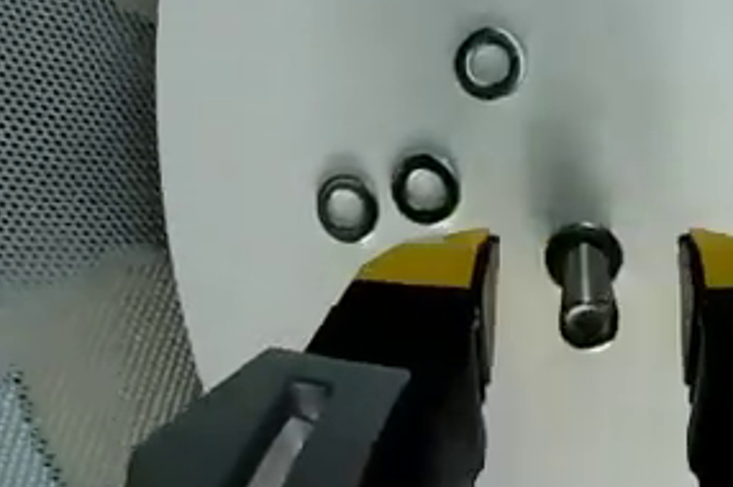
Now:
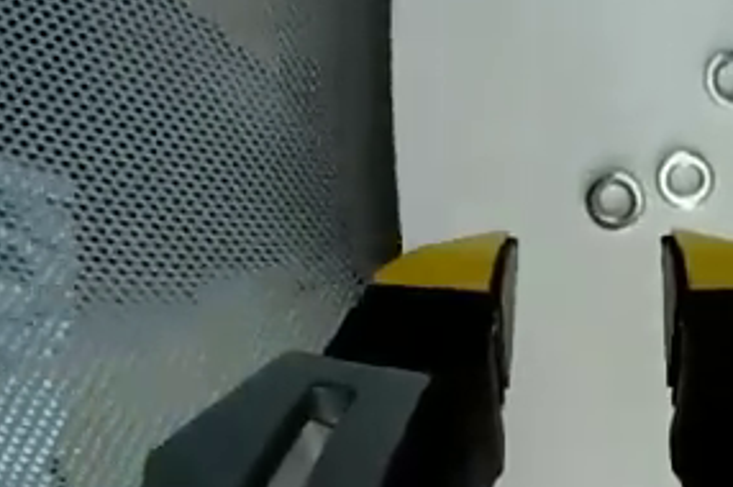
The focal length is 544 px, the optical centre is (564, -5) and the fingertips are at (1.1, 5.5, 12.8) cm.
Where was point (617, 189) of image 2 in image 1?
[346, 191]
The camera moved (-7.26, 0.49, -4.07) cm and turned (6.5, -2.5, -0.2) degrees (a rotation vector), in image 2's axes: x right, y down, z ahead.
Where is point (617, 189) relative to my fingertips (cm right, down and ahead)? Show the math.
Same point in image 1: (346, 191)
Lens distortion: too large to triangulate
Depth ≈ 17.4 cm
Right of the camera ≈ 1.8 cm
Down from the camera ≈ 6.5 cm
From the fingertips = (right, down, depth) − fingertips = (1.8, 6.5, 17.4) − (1.1, 5.5, 12.8) = (0.7, 1.0, 4.6) cm
If I closed now, would that point be between the fingertips? no
